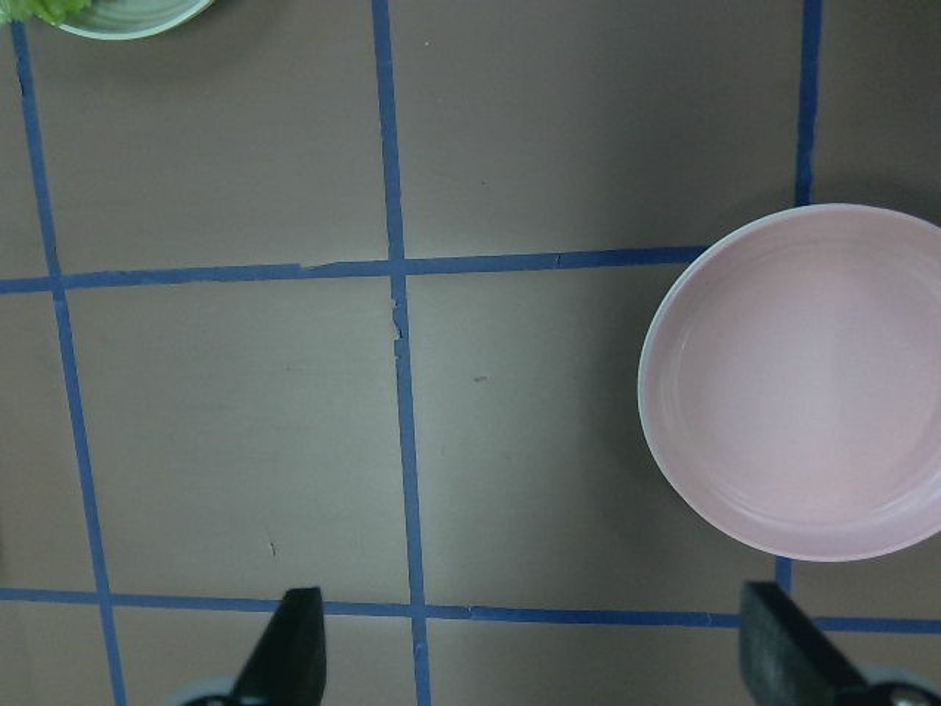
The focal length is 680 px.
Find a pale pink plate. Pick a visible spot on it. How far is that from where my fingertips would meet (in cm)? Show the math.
Where the fingertips would meet: at (527, 599), depth ≈ 16.0 cm
Pale pink plate: at (788, 383), depth ≈ 41.0 cm
Forward = object depth - fingertip depth = 41.0 - 16.0 = 25.0 cm
Right of the fingertips ≈ 17.6 cm
Down from the fingertips ≈ -4.0 cm
Distance = √(forward² + right² + down²) = √(25.0² + 17.6² + (-4.0)²) = 30.8 cm
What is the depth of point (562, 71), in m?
0.40
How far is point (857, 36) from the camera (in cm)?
37.5
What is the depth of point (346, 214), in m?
0.43
